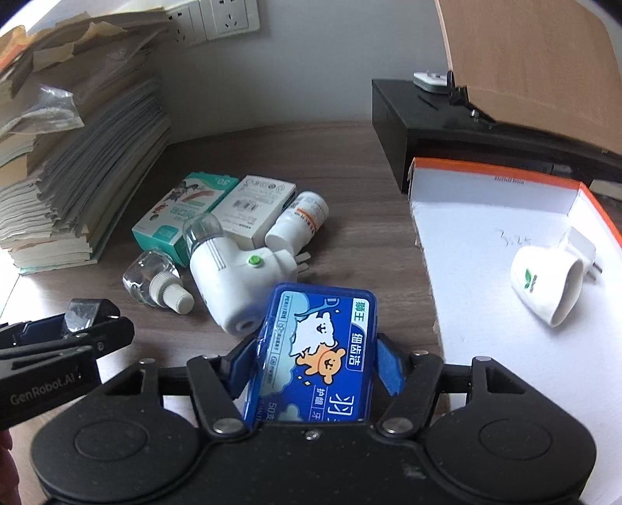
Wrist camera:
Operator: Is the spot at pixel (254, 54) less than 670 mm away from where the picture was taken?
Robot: yes
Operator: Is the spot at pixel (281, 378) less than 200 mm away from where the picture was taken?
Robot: yes
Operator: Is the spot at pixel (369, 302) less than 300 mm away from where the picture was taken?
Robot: yes
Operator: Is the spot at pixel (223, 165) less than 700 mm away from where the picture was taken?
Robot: yes
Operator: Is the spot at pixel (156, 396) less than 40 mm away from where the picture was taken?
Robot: no
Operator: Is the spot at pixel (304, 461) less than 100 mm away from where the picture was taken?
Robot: yes
